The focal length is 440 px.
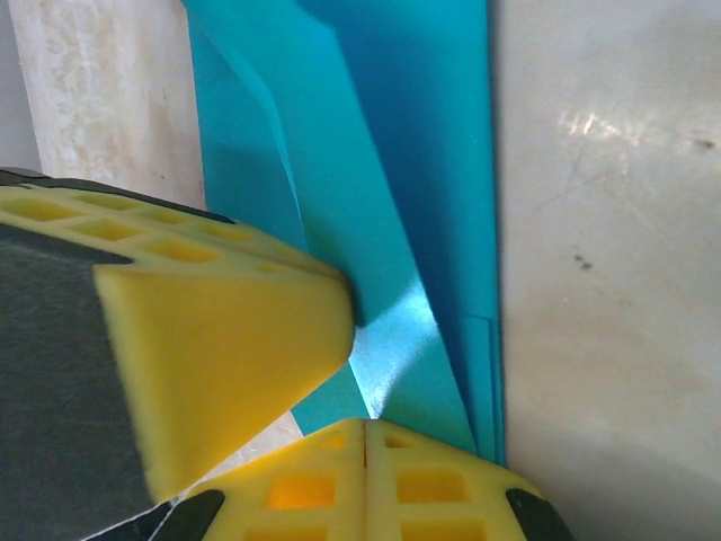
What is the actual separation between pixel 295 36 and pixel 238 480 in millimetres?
76

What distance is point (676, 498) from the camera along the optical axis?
0.05 meters

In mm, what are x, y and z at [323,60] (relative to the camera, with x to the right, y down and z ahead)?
(-6, -37, 76)

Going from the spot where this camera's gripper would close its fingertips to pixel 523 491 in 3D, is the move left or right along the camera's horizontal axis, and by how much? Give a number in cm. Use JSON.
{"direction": "right", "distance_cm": 2.3}

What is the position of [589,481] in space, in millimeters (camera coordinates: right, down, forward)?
(32, 29, 62)

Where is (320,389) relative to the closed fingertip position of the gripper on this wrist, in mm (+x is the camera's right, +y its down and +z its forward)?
(-10, -7, 15)

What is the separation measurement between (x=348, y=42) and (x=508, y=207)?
38 millimetres

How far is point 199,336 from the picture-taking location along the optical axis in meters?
0.06

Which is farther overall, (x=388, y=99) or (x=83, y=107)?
(x=83, y=107)

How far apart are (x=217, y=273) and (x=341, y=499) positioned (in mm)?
37

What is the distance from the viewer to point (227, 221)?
0.330 ft

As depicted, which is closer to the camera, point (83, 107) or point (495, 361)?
point (495, 361)

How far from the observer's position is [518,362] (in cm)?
6.6

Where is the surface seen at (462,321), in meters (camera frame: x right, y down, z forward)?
(0.016, 0.007, 0.070)

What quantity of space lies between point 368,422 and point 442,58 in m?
0.07

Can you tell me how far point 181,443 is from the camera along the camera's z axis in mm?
62

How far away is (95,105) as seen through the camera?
0.22 meters

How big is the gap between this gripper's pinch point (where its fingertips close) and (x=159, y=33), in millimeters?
141

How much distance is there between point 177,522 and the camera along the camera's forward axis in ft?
0.19

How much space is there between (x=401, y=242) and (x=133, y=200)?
0.06 meters

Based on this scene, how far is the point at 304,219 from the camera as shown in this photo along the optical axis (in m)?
0.09

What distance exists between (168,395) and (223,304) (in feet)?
0.05

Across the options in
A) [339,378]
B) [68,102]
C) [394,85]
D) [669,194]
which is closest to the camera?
[669,194]

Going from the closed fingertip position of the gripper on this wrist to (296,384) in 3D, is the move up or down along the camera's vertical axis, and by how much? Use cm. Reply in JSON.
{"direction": "up", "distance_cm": 1.7}

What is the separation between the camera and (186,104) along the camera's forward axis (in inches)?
5.43

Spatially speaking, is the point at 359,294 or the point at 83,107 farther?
the point at 83,107

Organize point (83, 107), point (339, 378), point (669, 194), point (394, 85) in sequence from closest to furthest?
point (669, 194), point (394, 85), point (339, 378), point (83, 107)
